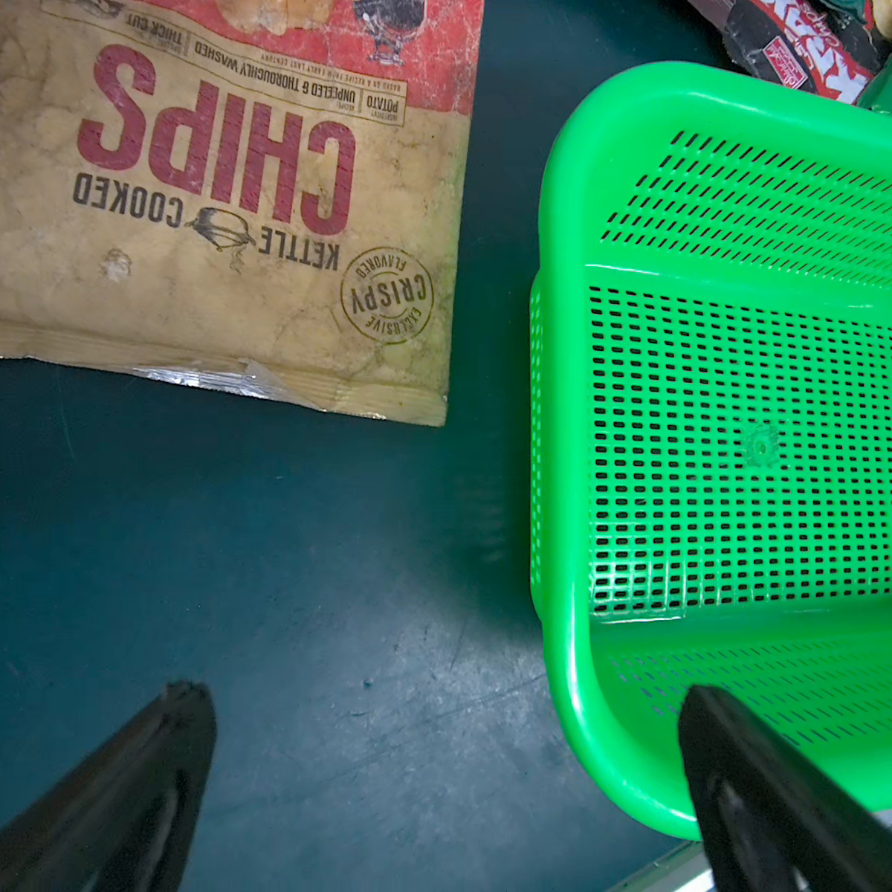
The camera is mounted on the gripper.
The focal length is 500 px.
Horizontally in the image, which side of the tan CHIPS bag at pixel 199,218 is the gripper on?
(A) right
(B) left
-> A
State whether the tan CHIPS bag at pixel 199,218 lies to the right or left of the green basket at pixel 849,320 as seen in the image.
(A) left
(B) right
-> A
If the tan CHIPS bag at pixel 199,218 stays put, does the green basket at pixel 849,320 need a nudge closer to the camera or farther from the camera to meet it?
(A) closer
(B) farther
-> A
Down or up — which way should the gripper shift in the frame to retreat from the tan CHIPS bag at pixel 199,218?
(A) down
(B) up
-> A
